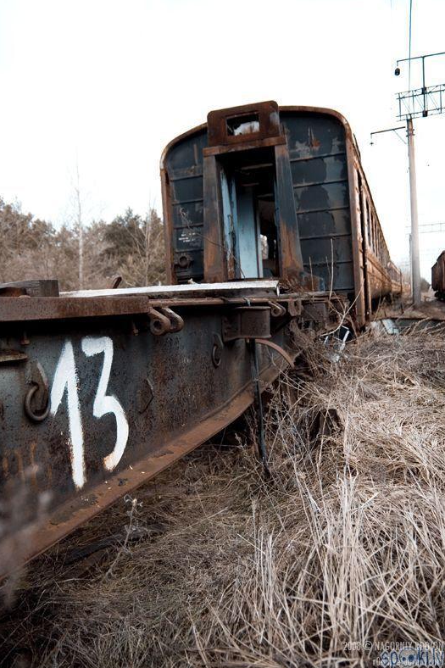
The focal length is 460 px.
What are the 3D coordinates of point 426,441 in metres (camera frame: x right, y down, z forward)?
(1.26, 0.66, 2.83)

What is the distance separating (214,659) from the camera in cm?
158

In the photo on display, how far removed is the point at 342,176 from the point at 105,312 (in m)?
4.83

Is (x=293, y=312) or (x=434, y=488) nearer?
(x=434, y=488)

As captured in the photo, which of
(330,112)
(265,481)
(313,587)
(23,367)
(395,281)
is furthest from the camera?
(395,281)

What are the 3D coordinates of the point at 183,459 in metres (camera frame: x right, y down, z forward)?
(-0.31, 1.01, 3.69)

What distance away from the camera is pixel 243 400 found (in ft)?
9.77

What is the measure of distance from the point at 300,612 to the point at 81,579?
1008mm

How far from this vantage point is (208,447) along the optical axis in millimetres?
3727

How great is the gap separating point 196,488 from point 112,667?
146 cm

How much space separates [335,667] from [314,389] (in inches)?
99.8

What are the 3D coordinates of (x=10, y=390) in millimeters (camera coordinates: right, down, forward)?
(-601, 160, 1300)

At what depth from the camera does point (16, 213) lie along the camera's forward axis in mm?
22149

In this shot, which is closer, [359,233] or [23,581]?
[23,581]

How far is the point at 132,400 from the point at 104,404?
0.18 metres

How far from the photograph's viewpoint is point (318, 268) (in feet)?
19.3

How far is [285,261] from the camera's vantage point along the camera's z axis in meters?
4.45

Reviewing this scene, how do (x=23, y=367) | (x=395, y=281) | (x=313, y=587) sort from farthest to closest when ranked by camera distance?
(x=395, y=281)
(x=313, y=587)
(x=23, y=367)

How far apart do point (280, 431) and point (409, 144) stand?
24769 millimetres

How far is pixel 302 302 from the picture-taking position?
3.62 metres

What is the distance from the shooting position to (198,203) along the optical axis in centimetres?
612

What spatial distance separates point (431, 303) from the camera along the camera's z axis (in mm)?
23236

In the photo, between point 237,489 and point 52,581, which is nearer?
point 52,581
